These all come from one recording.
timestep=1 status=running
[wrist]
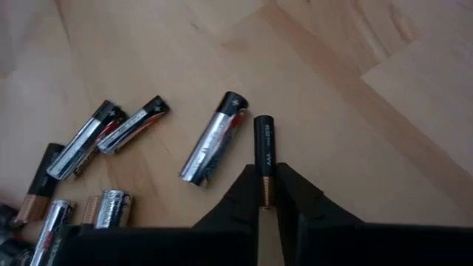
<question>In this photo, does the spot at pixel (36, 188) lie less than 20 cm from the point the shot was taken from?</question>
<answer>Yes</answer>
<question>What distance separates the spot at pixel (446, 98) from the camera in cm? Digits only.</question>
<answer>10.8</answer>
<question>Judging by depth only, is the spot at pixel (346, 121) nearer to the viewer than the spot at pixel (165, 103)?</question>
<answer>Yes</answer>
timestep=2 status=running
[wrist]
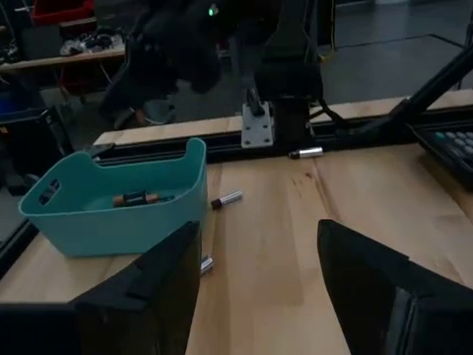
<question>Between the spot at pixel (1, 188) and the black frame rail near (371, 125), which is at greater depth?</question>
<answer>spot at pixel (1, 188)</answer>
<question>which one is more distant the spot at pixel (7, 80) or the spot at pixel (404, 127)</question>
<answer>spot at pixel (7, 80)</answer>
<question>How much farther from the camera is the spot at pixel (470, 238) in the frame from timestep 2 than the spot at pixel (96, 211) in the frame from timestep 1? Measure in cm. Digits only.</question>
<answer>20.3</answer>
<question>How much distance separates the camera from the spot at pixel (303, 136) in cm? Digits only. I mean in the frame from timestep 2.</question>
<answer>49.5</answer>
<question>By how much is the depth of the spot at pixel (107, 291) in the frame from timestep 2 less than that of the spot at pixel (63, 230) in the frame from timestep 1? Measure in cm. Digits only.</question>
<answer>5.6</answer>
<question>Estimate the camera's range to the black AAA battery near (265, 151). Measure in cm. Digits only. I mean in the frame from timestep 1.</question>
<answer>11.1</answer>
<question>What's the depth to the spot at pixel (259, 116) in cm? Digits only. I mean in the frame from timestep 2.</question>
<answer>58.7</answer>
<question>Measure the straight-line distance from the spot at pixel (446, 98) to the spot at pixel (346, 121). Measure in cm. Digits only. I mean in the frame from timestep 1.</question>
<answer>4.5</answer>
